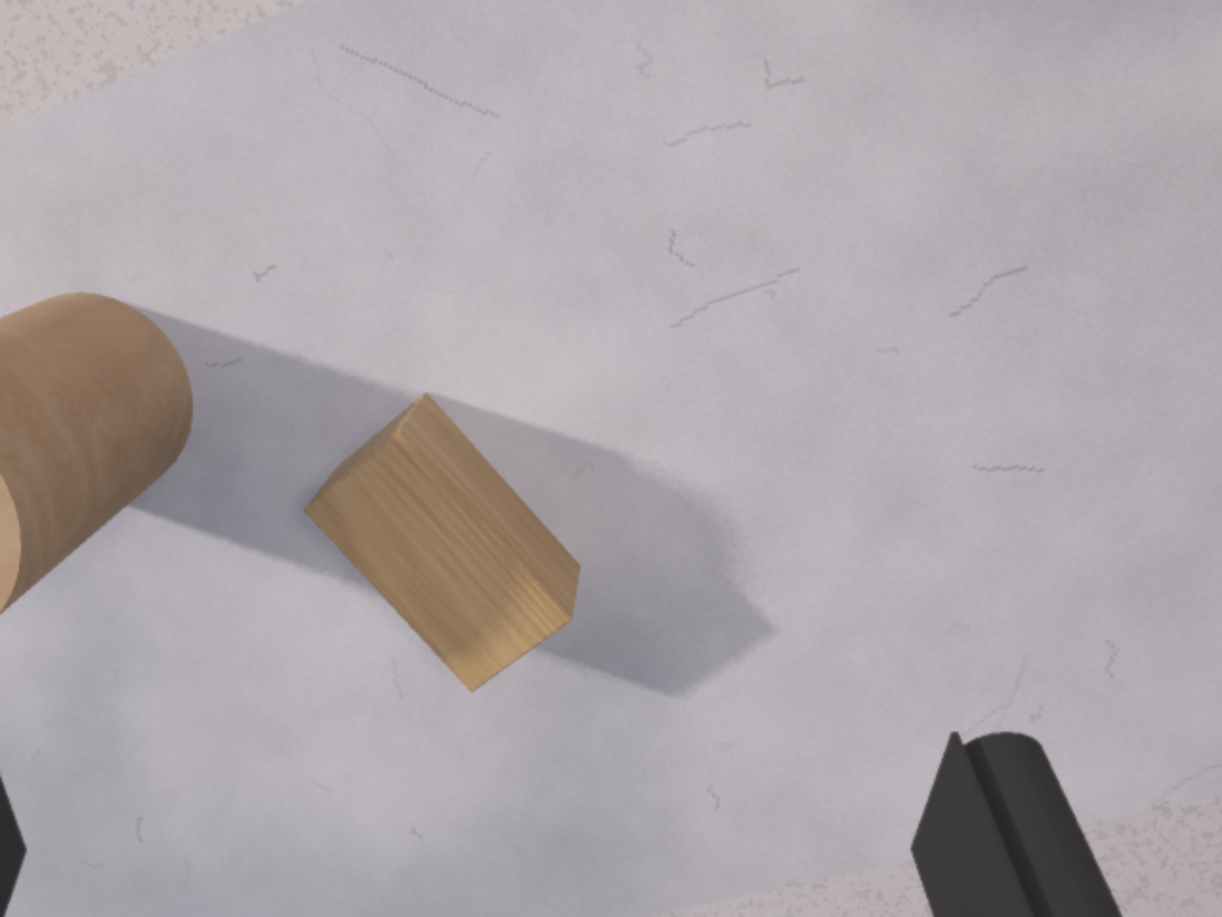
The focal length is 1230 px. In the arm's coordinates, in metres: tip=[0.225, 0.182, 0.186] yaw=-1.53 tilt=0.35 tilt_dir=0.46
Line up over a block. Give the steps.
Block: pixel (447, 543)
Spot straight below the gripper: (563, 429)
Gap right in the picture ≈ -0.021 m
Gap up in the picture ≈ -0.015 m
Picture right, in the arm's axes = (cos(yaw), sin(yaw)) = (cos(-1.53), sin(-1.53)) = (0.041, -0.999)
Picture up, in the arm's axes = (-sin(yaw), cos(yaw)) = (0.999, 0.041)
Move = gap right × picture right + gap up × picture up = -0.021 × (0.041, -0.999) + (-0.015) × (0.999, 0.041) = (-0.016, 0.020) m
New position = tip + move = (0.225, 0.182) + (-0.016, 0.020) = (0.209, 0.202) m
Distance to move = √((-0.016)² + 0.020²) = 0.026 m
Lined up already (within 0.02 m)? 0.026 ≥ 0.02, so no
